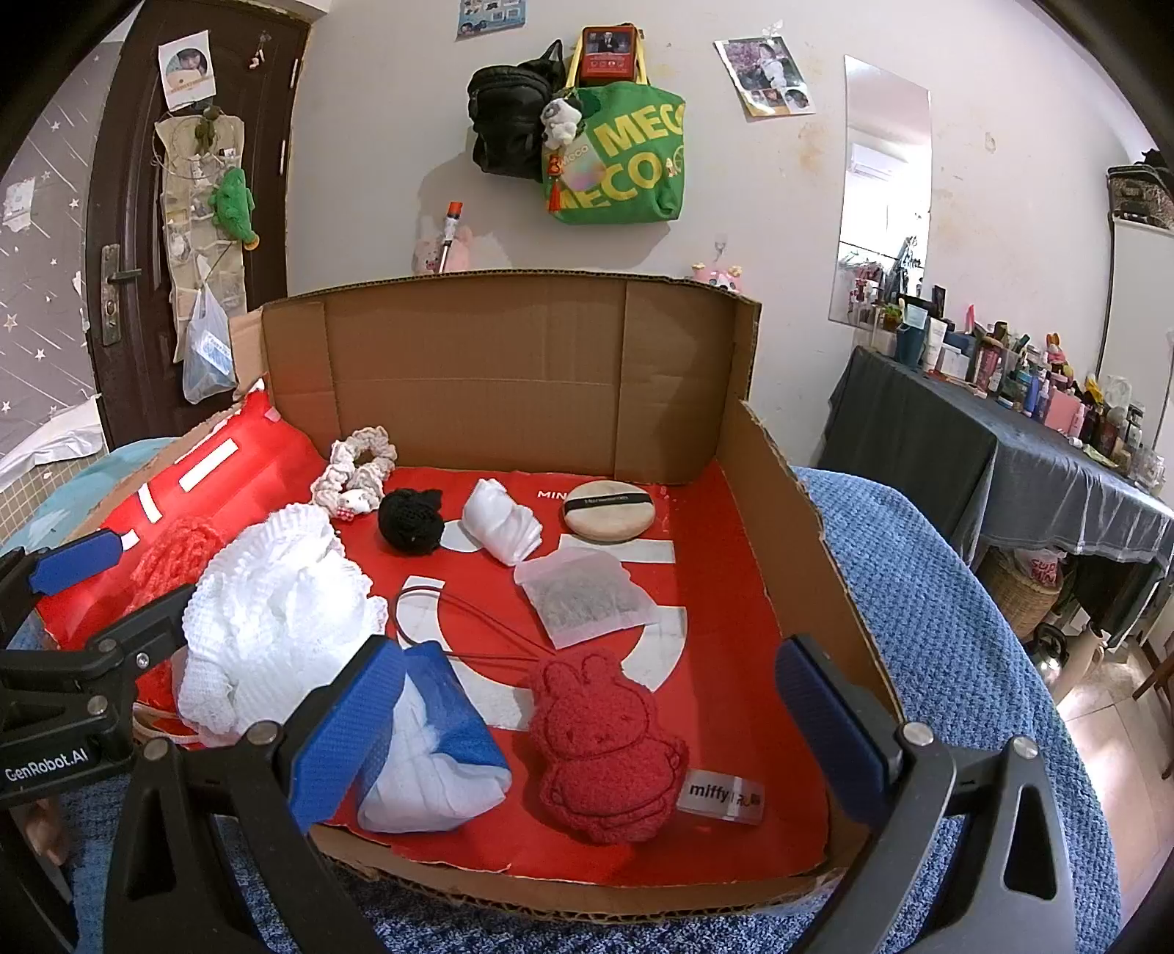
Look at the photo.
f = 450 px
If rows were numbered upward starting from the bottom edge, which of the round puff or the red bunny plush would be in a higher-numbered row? the round puff
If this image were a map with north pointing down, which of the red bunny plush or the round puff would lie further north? the red bunny plush
